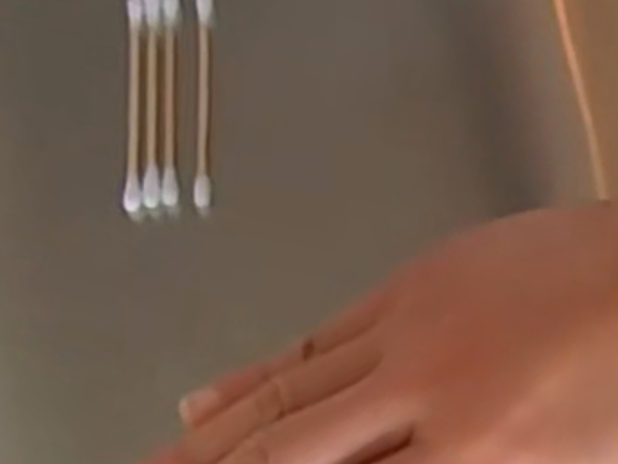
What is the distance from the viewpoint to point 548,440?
242 millimetres

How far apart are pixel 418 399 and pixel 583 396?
0.117 feet

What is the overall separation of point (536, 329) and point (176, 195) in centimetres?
11.6

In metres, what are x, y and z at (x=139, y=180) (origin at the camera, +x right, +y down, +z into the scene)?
(-0.047, -0.014, 0.326)

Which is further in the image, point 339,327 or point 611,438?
point 339,327

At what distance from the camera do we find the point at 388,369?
0.261 metres

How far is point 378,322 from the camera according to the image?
276 mm

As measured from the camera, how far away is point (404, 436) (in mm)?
251

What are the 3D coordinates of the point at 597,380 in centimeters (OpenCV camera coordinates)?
(6.2, 3.2, 24.6)

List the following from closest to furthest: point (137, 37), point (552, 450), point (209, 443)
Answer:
1. point (552, 450)
2. point (209, 443)
3. point (137, 37)

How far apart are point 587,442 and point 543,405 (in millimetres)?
13

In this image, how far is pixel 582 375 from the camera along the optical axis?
0.806 ft

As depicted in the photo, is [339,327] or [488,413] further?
[339,327]

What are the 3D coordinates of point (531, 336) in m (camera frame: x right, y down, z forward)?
(0.049, 0.023, 0.253)

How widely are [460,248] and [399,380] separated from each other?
45mm

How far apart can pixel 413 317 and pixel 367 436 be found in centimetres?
3.4

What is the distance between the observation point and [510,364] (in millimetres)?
249

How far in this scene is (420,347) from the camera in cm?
26.3

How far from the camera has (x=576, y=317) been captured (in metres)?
0.253

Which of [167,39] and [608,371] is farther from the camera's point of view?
[167,39]

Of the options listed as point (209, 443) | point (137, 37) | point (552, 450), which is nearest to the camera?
point (552, 450)

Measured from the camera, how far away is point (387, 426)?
252mm

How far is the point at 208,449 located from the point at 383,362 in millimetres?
47
